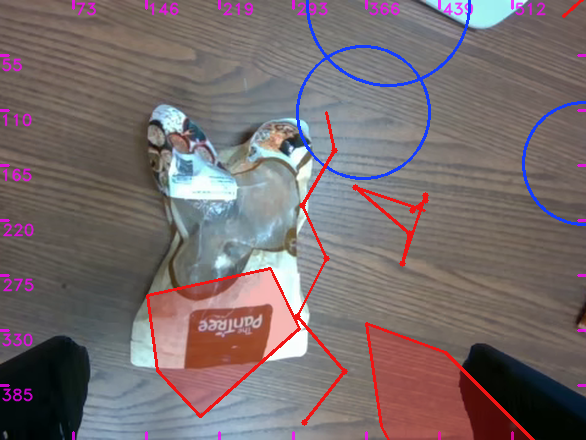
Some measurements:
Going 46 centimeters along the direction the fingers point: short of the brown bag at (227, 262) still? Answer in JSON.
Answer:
{"result": false}
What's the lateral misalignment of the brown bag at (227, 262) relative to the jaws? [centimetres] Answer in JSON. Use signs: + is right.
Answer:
{"right_cm": -3.4}
